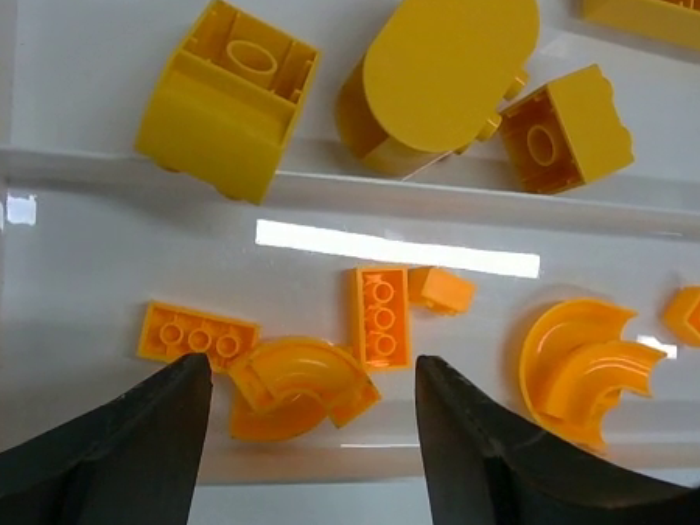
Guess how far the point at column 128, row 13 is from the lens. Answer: Looks like 18.1cm.
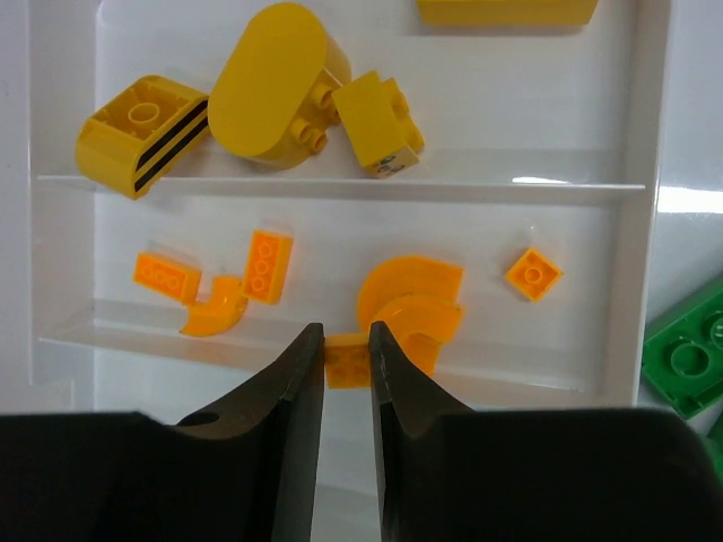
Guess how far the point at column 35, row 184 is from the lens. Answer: Looks like 21.0cm.
